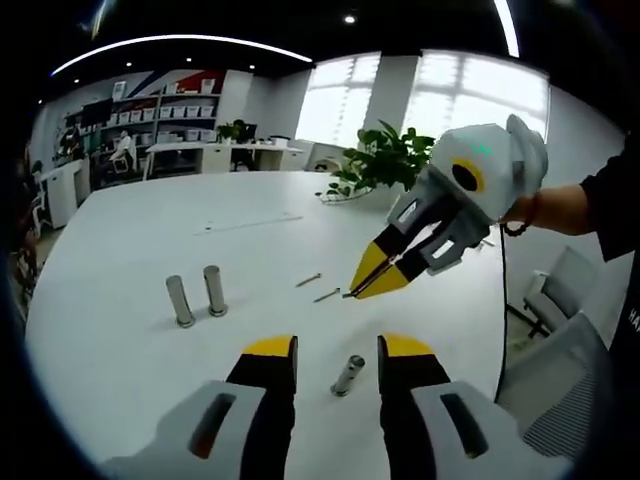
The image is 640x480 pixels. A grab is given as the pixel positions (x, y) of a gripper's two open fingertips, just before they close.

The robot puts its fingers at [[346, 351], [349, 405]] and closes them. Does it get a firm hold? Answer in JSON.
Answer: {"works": true}

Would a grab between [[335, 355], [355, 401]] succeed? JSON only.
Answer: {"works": true}

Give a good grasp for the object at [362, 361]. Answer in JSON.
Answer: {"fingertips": [[330, 367], [364, 385]]}

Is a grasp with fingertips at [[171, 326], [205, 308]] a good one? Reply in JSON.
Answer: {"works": false, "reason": "misses"}

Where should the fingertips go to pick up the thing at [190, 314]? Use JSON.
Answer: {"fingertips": [[162, 305], [196, 296]]}

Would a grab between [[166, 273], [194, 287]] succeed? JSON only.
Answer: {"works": false, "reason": "misses"}

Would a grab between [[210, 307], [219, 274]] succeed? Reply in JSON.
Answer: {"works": true}

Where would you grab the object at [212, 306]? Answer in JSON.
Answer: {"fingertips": [[198, 292], [230, 288]]}

